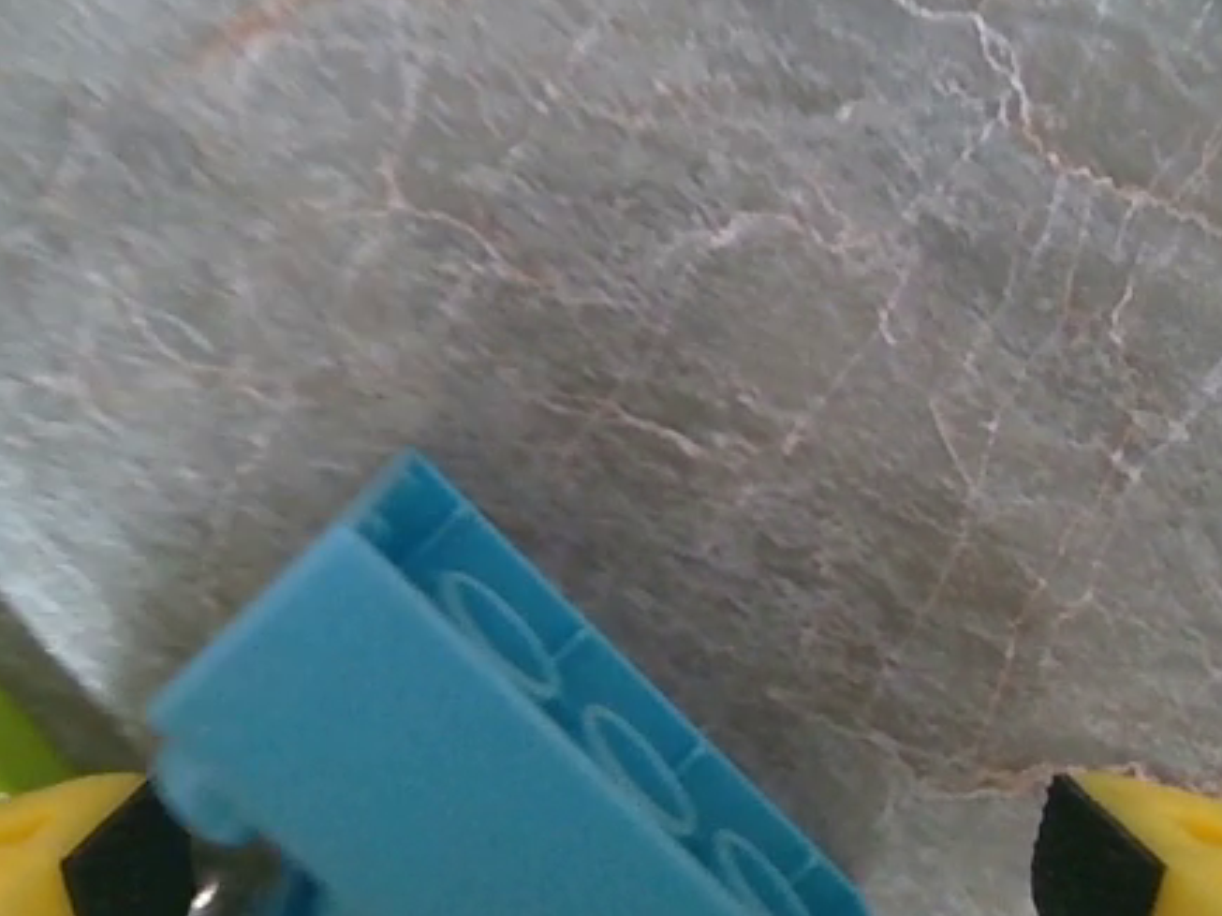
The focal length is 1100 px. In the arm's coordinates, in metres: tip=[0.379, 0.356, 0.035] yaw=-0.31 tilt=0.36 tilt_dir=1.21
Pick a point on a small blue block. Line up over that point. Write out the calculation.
Small blue block: pixel (543, 900)
Going straight down, the gripper lands at: (611, 825)
Offset right in the image ≈ -0.005 m
Offset up in the image ≈ 0.004 m
Image right, in the arm's axes = (cos(yaw), sin(yaw)) = (cos(-0.31), sin(-0.31)) = (0.952, -0.305)
Image up, in the arm's axes = (-sin(yaw), cos(yaw)) = (0.305, 0.952)
Move = offset right × image right + offset up × image up = -0.005 × (0.952, -0.305) + 0.004 × (0.305, 0.952) = (-0.004, 0.005) m
Goal = tip + move = (0.379, 0.356) + (-0.004, 0.005) = (0.375, 0.361) m
Distance to move = √((-0.004)² + 0.005²) = 0.006 m
Lined up already (within 0.02 m)? 0.006 < 0.02, so yes
